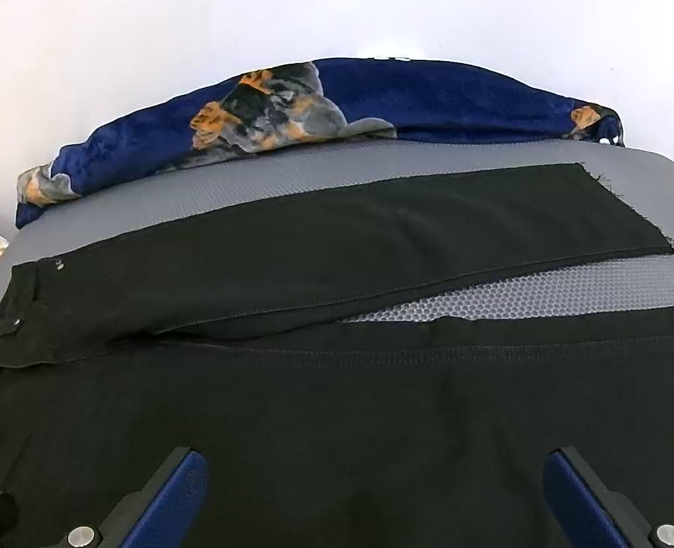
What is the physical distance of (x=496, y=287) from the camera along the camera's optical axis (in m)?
0.307

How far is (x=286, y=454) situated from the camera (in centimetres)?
22.2

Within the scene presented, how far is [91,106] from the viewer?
0.607 meters

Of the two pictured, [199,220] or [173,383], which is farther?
[199,220]

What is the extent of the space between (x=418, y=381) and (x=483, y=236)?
0.584ft

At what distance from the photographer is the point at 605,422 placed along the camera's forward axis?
0.198 m

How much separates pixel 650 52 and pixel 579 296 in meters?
0.564

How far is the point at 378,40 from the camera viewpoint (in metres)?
0.540

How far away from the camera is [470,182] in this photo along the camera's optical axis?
0.438m

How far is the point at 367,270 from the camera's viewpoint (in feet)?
1.114

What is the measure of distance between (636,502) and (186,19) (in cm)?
78.3

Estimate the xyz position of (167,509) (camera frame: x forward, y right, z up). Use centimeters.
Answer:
(8.2, -4.5, -5.7)

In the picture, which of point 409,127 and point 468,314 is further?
point 409,127

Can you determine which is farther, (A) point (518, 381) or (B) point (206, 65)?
(B) point (206, 65)

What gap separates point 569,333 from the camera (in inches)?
10.02

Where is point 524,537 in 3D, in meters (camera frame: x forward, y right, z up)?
(0.158, 0.096, -0.135)

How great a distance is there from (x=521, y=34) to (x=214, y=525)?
27.78 inches

